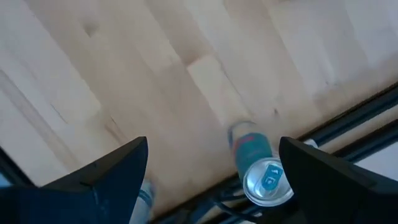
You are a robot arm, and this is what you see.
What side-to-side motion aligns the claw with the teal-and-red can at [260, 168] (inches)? Right: 1.9 in
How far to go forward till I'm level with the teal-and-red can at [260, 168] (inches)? Roughly 2.6 in
